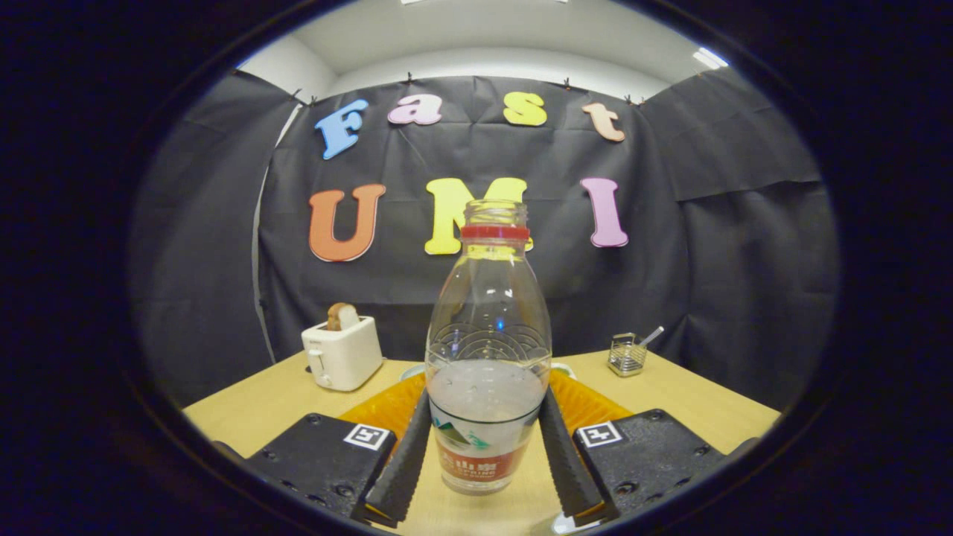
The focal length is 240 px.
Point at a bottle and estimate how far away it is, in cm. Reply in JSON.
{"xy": [488, 333], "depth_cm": 9.2}
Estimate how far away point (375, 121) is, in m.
0.748
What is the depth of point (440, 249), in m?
0.750
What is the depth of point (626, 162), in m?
0.797
